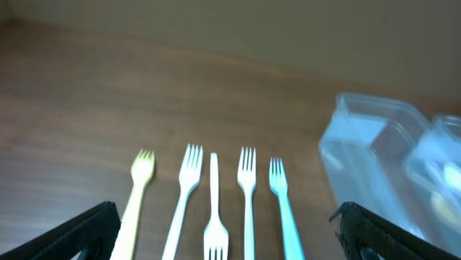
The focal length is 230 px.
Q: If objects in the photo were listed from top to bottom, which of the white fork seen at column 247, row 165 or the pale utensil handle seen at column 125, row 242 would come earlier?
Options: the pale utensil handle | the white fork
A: the white fork
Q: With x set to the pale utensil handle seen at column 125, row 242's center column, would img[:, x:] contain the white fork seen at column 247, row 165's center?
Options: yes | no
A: yes
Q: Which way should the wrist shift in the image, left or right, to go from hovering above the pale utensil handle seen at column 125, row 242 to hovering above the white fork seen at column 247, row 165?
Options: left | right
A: right
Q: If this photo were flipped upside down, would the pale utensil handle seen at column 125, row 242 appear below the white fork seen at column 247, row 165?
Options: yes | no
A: no
